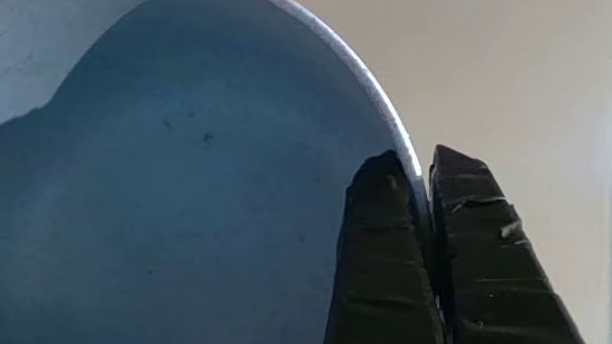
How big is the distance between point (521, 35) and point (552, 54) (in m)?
0.012

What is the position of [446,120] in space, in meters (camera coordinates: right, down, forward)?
(0.048, -0.018, 0.254)

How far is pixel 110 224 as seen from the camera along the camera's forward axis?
0.642 ft

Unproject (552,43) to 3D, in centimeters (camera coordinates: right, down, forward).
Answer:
(8.0, -4.2, 23.7)

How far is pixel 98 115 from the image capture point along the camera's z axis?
190 mm

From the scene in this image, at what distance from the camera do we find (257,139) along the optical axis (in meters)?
0.187

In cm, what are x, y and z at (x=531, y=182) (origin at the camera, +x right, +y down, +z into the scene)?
(7.9, 0.4, 25.5)

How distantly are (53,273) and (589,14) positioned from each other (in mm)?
178

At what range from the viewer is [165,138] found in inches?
7.53

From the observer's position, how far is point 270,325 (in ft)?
0.609

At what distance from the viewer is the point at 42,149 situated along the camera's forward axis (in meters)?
0.190

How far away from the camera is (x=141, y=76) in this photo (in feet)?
0.606

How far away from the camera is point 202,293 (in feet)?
0.632

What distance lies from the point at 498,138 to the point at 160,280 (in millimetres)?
126

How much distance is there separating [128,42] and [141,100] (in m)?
0.017

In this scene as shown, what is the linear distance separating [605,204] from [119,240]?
165 millimetres

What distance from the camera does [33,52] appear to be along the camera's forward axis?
0.174 m
